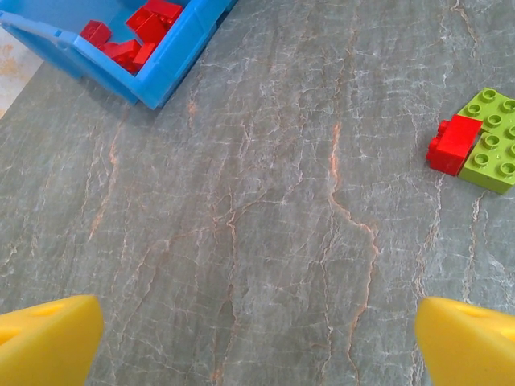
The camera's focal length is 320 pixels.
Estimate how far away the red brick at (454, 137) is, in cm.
22.4
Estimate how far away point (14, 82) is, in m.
0.52
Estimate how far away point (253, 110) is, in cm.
33.1
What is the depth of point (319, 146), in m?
0.29
